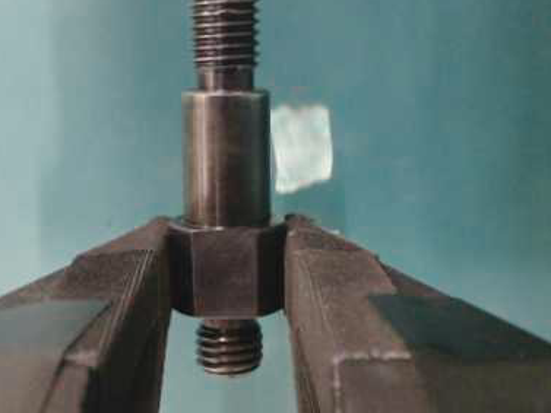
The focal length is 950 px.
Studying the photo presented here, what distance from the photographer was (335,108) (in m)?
0.193

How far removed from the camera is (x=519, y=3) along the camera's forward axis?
0.190m

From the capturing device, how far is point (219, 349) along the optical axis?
0.515 ft

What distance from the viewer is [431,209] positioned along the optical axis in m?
0.195

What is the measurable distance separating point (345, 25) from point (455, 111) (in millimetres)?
28

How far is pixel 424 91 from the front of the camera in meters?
0.192

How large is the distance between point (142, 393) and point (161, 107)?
0.083 metres

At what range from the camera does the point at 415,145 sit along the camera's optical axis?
19.3 cm

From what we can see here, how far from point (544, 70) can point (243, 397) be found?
91 millimetres

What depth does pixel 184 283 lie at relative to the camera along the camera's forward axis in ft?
0.488

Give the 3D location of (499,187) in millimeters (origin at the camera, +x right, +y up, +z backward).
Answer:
(45, 4, -194)

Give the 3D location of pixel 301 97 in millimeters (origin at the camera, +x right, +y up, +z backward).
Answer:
(5, 22, -192)

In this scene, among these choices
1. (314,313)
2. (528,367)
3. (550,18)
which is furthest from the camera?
(550,18)

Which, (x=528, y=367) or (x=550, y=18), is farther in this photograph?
(x=550, y=18)

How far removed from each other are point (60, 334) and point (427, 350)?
3.7 centimetres

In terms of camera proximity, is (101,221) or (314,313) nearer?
(314,313)

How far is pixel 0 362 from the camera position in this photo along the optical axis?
0.294 ft

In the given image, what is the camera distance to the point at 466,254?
0.196 m

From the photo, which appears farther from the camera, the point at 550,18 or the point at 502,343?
the point at 550,18

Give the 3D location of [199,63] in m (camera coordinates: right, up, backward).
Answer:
(-0.012, 0.023, -0.150)

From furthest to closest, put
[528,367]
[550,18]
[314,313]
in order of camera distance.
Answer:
[550,18] > [314,313] > [528,367]

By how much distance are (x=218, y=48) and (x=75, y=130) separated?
5.7 cm

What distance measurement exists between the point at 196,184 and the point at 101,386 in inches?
2.36
